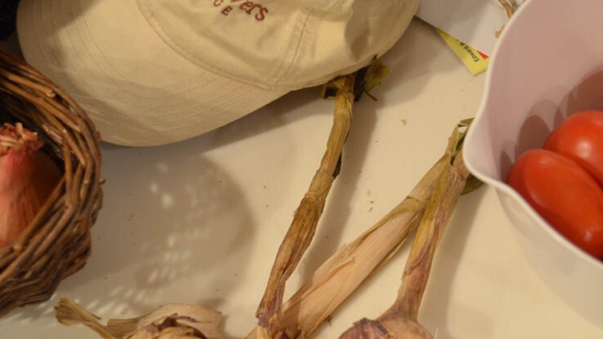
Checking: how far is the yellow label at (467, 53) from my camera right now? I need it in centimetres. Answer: about 68.8 cm
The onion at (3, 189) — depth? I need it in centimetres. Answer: about 54.8 cm
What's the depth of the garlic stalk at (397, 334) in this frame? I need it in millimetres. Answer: about 539 mm
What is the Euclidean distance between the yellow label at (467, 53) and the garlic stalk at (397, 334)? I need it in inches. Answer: about 9.1 in
